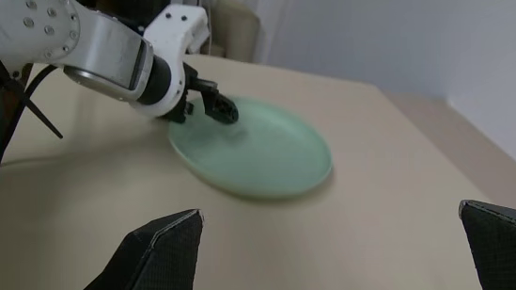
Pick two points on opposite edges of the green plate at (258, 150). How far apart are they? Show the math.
Real size ~ 18.8 cm
Opposite edges: (175, 123), (328, 174)
Size in the image = sqrt((328 - 175)**2 + (174 - 123)**2) = 161 px
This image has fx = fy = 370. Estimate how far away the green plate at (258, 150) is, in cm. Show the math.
Distance = focal length * real size / size in the image = 370 * 18.8 / 161 = 43.2 cm
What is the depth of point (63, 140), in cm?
36.1
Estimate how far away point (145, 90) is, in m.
0.341
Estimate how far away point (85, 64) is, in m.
0.282
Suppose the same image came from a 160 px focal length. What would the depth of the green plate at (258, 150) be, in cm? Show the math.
Distance = focal length * real size / size in the image = 160 * 18.8 / 161 = 18.7 cm
